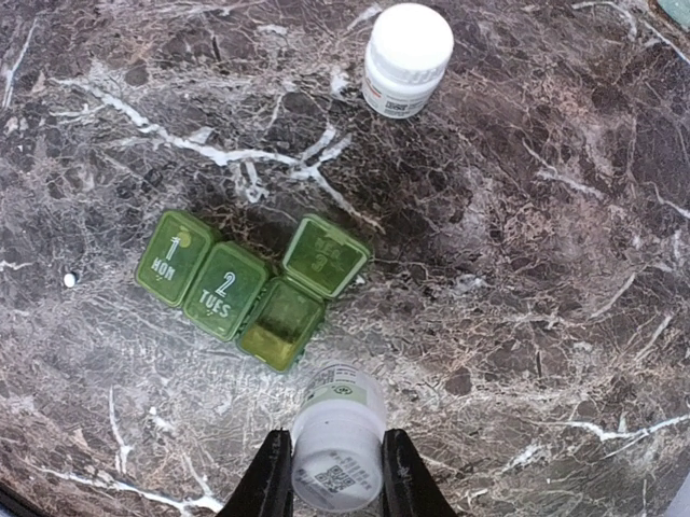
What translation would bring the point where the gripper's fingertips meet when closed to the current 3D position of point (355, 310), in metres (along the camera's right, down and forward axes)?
(0.010, -0.027, 0.088)

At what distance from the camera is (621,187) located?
17.0 cm

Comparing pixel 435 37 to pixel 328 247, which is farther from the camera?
pixel 328 247

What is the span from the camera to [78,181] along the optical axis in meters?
0.178

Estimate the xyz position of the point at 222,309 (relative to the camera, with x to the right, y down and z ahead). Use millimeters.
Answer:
(-50, 22, 158)

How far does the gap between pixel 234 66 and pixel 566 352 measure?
0.243m

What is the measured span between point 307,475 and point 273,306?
0.087m

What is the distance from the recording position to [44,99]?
0.173m

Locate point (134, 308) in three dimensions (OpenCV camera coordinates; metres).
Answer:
(-0.112, 0.028, 0.185)

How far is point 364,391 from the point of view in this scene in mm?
112

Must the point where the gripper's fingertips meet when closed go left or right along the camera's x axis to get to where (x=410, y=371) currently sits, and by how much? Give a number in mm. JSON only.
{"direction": "right", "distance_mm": 39}

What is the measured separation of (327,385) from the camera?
113 millimetres

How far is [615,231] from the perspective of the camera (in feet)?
0.568

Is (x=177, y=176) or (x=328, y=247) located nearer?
(x=328, y=247)

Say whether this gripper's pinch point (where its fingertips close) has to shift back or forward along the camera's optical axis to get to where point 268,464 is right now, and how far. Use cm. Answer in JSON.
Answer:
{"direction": "back", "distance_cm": 1.9}

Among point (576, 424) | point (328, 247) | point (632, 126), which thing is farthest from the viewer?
point (576, 424)

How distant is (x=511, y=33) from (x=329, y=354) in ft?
0.664

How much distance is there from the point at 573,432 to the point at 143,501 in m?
0.299

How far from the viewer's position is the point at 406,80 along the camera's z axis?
12.2 cm

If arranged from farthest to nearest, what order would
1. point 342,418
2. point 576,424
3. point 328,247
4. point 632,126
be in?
point 576,424 → point 632,126 → point 328,247 → point 342,418

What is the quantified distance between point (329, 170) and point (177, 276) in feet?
0.285

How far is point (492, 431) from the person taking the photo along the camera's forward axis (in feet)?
0.617

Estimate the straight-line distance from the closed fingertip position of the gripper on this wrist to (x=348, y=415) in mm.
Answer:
10

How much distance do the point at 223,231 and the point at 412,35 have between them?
125 millimetres

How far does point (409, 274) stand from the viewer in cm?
17.9

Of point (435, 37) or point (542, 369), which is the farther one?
point (542, 369)

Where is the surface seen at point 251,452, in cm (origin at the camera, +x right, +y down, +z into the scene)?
(-4.9, 11.4, 19.3)
